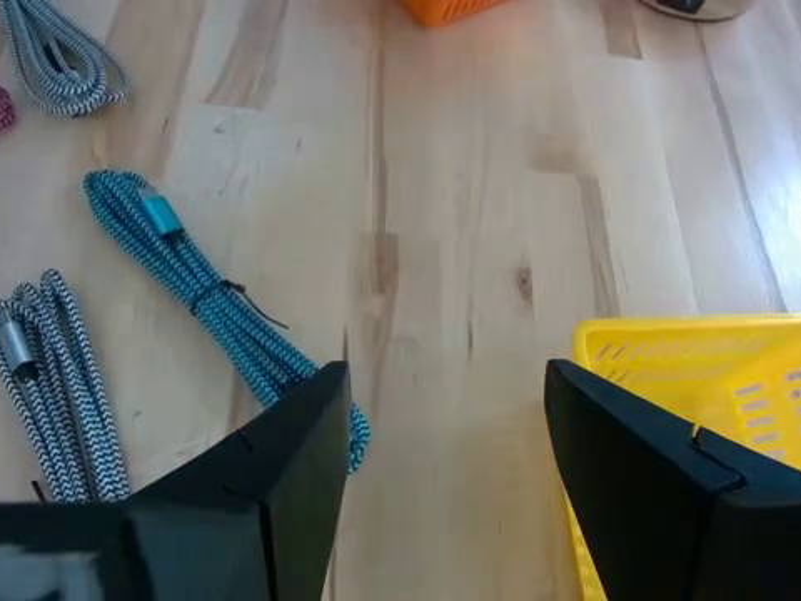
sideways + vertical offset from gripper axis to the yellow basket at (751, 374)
You'd move 13.9 cm right and 5.7 cm down.
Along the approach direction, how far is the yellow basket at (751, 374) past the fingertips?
It's 11.3 cm.
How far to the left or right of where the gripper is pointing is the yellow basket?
Maybe 13.9 cm right.
